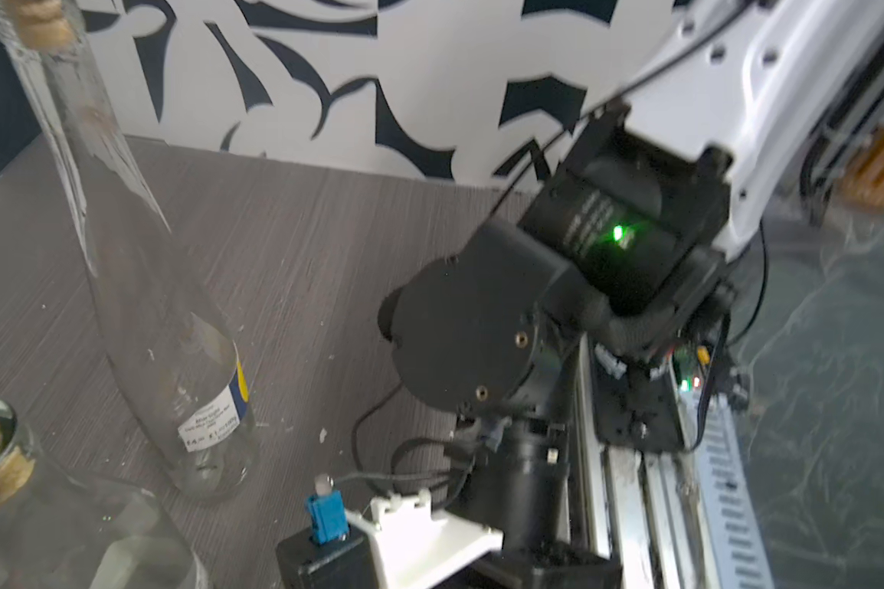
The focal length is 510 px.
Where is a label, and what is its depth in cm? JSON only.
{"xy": [219, 416], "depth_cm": 33.0}
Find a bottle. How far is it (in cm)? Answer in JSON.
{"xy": [96, 569], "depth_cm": 19.1}
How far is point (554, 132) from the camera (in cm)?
66.4
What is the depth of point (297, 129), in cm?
72.5
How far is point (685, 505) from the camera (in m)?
0.412
